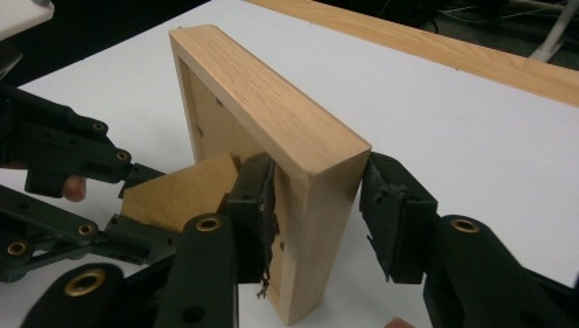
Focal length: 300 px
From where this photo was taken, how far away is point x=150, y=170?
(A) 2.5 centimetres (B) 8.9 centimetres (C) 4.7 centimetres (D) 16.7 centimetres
D

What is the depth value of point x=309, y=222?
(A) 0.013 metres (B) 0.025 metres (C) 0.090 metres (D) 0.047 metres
C

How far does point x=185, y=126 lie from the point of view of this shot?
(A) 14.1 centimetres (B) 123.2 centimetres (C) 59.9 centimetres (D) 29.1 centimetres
D

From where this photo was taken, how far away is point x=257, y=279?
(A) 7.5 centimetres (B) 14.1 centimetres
A

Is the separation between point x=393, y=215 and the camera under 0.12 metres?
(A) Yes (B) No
A

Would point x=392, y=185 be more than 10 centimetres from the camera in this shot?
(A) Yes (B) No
B

